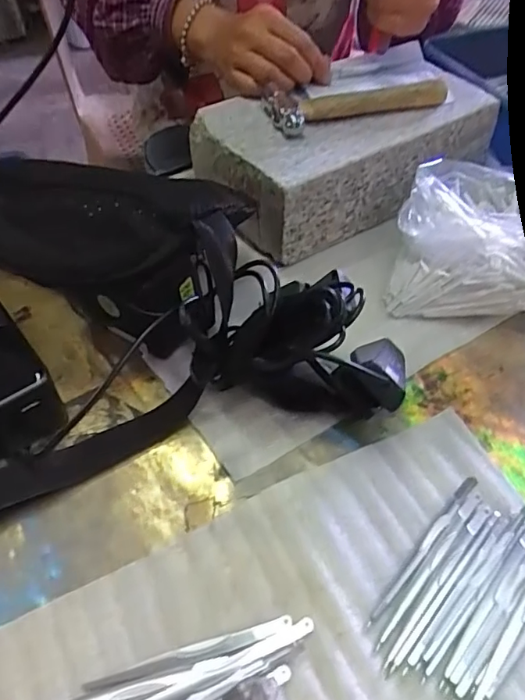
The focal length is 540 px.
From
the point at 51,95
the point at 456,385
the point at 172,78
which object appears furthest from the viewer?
the point at 51,95

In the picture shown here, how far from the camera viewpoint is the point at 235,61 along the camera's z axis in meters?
0.487

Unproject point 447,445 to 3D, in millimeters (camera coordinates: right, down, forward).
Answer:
(117, 61, 345)

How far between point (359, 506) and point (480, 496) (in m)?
0.072

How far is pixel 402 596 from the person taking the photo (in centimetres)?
28.5

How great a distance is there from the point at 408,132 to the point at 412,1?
134 millimetres

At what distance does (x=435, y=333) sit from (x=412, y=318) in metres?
0.021

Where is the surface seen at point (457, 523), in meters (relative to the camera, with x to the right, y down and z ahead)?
(0.111, 0.099, 0.310)

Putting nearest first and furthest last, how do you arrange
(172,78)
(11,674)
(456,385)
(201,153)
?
(11,674) < (456,385) < (201,153) < (172,78)

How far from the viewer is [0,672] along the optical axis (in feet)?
0.869

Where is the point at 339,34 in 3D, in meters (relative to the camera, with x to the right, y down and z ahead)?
(0.097, -0.399, 0.687)

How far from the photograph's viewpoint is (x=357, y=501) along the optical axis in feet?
1.041

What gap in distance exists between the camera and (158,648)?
27.1 cm

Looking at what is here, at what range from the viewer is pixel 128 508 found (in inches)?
12.57

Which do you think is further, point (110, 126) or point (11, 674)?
point (110, 126)

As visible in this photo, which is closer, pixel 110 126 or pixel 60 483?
pixel 60 483

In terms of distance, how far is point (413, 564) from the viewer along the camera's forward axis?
0.295 metres

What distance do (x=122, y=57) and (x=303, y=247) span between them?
1.075 feet

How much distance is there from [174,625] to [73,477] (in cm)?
10.3

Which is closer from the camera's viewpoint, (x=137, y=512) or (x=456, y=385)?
(x=137, y=512)

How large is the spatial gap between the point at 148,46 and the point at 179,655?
57.7 centimetres

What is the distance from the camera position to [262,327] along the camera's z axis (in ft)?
1.076

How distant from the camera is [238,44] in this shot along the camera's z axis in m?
0.492
